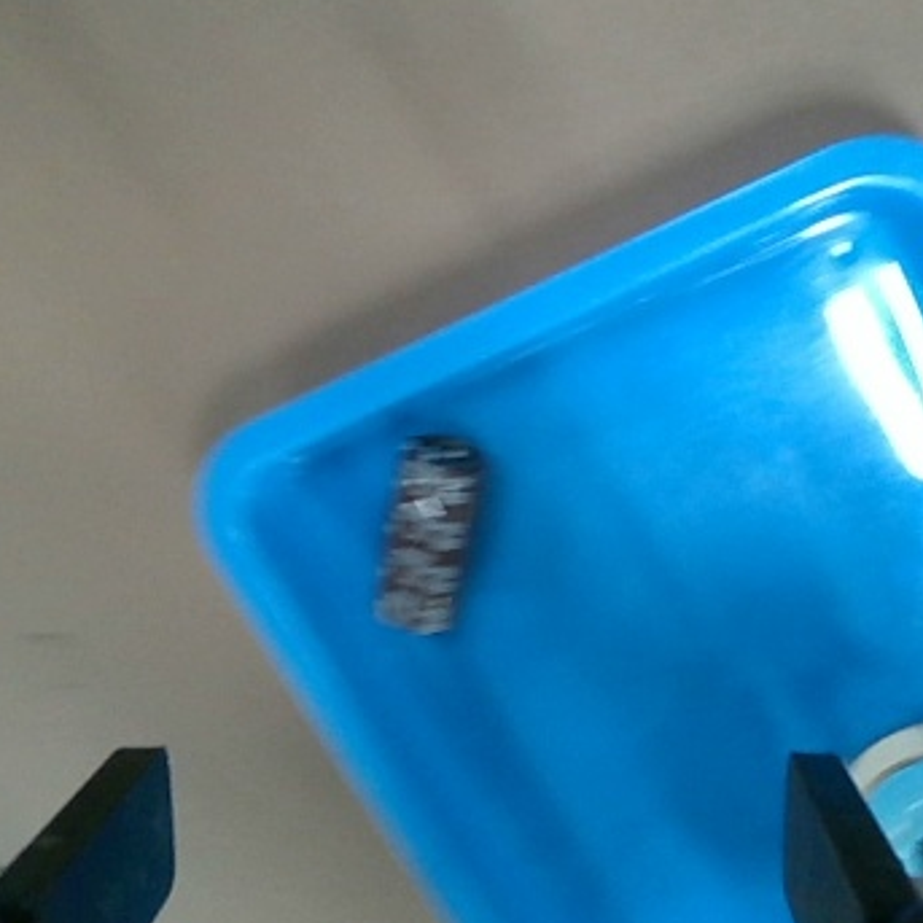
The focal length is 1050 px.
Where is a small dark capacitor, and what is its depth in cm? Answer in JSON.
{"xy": [431, 534], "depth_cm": 33.6}
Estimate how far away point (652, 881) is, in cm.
40.9
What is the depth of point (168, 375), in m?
0.358
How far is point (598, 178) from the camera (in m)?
0.326
